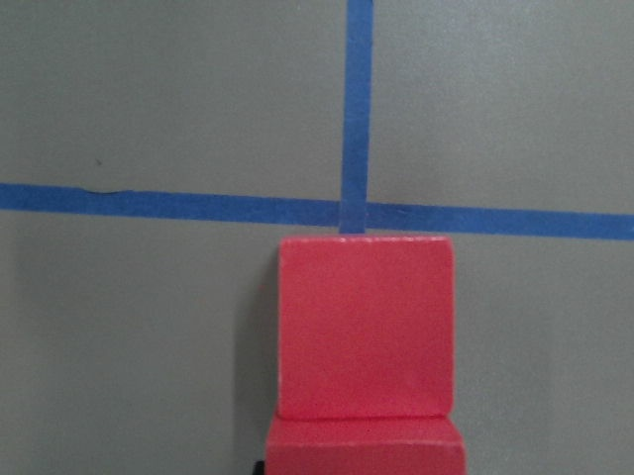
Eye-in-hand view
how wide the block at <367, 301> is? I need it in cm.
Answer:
5.2 cm
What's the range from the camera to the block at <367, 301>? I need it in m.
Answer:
0.137 m
